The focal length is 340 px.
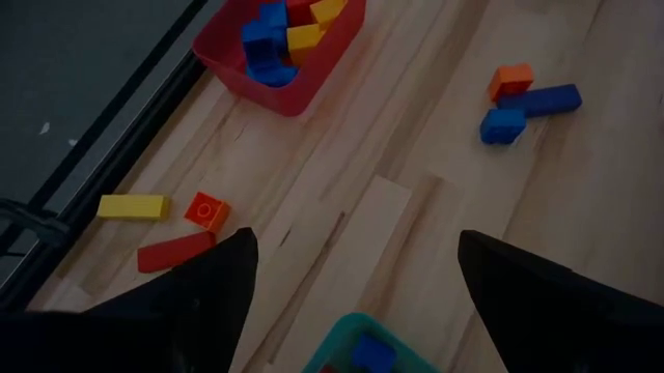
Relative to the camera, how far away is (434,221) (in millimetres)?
325

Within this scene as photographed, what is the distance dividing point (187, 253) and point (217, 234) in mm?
33

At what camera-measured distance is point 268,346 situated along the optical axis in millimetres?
304

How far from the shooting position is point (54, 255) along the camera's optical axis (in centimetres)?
34.5

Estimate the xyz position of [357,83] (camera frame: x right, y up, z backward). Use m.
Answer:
(0.027, 0.123, -0.387)

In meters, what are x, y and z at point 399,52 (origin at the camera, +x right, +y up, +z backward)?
(0.078, 0.162, -0.395)

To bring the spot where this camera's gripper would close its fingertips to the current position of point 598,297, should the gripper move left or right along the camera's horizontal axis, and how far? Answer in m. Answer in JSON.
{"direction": "right", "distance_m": 0.041}

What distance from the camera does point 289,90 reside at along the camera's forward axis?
326mm

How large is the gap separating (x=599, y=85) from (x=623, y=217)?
0.145 meters

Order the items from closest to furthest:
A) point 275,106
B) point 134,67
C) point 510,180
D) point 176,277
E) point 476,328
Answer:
point 176,277 < point 476,328 < point 510,180 < point 275,106 < point 134,67

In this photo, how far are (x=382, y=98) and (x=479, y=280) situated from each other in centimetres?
31.0

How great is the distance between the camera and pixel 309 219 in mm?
340

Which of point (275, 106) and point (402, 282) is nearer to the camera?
point (402, 282)

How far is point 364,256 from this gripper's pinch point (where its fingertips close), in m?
0.217

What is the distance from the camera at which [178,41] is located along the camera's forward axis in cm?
161.4

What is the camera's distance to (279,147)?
370 millimetres

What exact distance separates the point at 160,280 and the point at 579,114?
413 millimetres

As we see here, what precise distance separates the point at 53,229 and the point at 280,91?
26.9 centimetres

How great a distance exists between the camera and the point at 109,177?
36.7 centimetres

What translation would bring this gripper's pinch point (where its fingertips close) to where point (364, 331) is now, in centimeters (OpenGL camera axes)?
(1.3, -8.9, -14.5)

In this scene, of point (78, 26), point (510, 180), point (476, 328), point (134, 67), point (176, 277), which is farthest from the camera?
point (78, 26)

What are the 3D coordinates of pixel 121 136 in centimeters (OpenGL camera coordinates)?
(-24.1, 6.0, -37.7)

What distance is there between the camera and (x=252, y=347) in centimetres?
30.5

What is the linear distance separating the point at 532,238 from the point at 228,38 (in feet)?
1.249

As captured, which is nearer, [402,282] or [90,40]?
[402,282]

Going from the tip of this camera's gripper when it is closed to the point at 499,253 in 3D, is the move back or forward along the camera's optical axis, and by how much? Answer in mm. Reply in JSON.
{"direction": "back", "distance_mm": 23}

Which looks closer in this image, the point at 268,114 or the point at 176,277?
the point at 176,277
